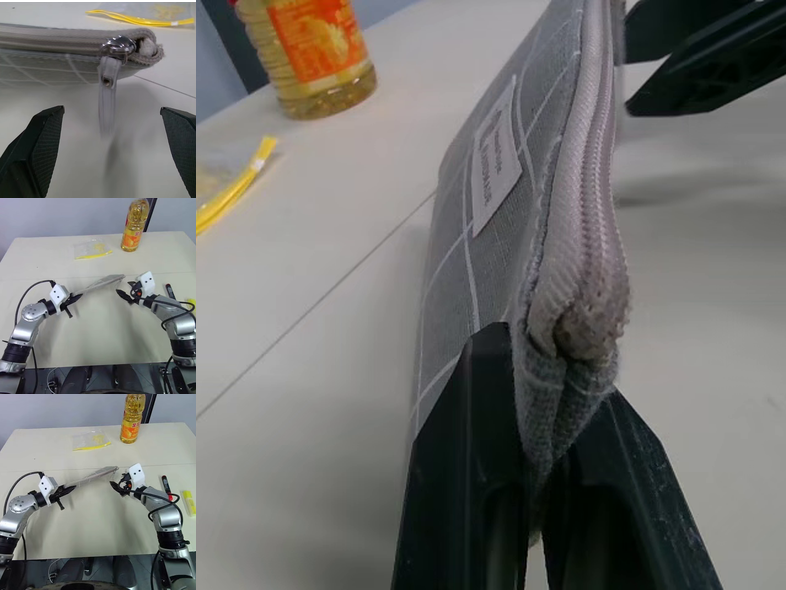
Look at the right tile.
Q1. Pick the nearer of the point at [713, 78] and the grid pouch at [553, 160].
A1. the grid pouch at [553, 160]

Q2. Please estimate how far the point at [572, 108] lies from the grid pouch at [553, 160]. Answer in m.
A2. about 0.016 m

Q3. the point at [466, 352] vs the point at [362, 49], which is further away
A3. the point at [362, 49]

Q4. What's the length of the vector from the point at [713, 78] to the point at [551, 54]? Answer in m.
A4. about 0.082 m

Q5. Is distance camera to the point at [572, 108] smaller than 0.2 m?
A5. yes

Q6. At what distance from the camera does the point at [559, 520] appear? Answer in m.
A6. about 0.063 m

